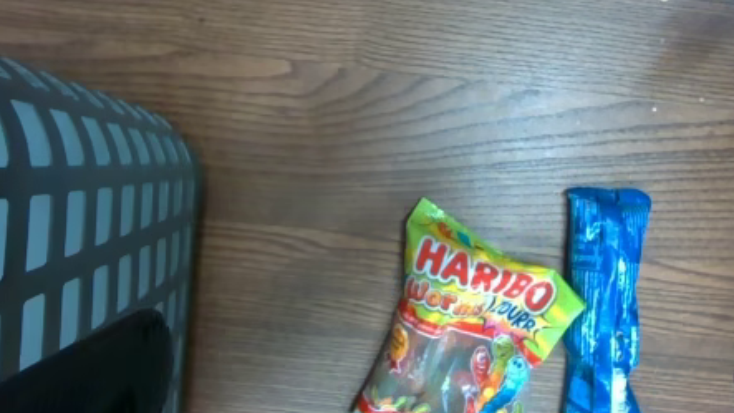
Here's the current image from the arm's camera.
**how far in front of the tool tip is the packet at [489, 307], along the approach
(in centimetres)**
21.8 centimeters

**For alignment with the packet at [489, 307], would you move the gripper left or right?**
right

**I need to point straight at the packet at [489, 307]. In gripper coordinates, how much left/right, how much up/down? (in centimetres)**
2.9 centimeters right, 19.0 centimeters down

